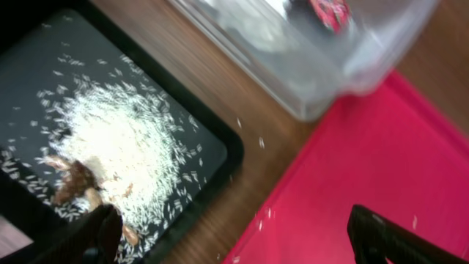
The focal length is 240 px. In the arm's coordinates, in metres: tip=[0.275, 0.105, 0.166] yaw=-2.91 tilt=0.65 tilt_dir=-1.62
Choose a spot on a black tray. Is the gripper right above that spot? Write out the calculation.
Black tray: pixel (30, 12)
Where the gripper would land: (200, 187)
Error right in the picture ≈ -0.183 m
Error up in the picture ≈ 0.178 m
Picture right, in the arm's axes = (cos(yaw), sin(yaw)) = (cos(-2.91), sin(-2.91)) = (-0.973, -0.230)
Picture up, in the arm's axes = (-sin(yaw), cos(yaw)) = (0.230, -0.973)
Move = error right × picture right + error up × picture up = -0.183 × (-0.973, -0.230) + 0.178 × (0.230, -0.973) = (0.219, -0.131) m
Goal = tip + move = (0.275, 0.105) + (0.219, -0.131) = (0.494, -0.026) m
Distance to move = √(0.219² + (-0.131)²) = 0.255 m
Lined up (within 0.02 m)? 0.255 ≥ 0.02, so no
